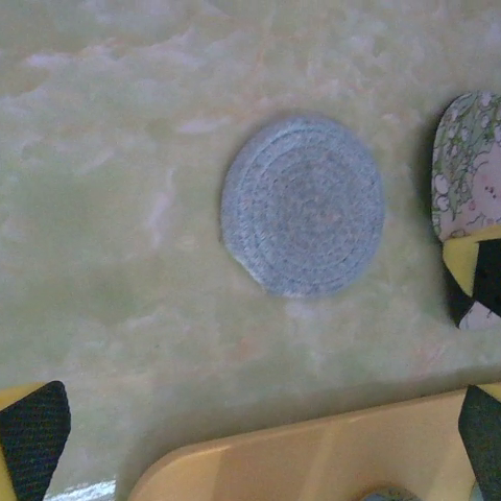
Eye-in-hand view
Q1. A hand reaching in from which edge of the photo is less likely to knock the round floral coaster near 493,172, left or right?
A1. left

Q2. Which way, left or right, should the robot turn its wrist to bring the round floral coaster near 493,172 to the middle of the picture?
A2. right

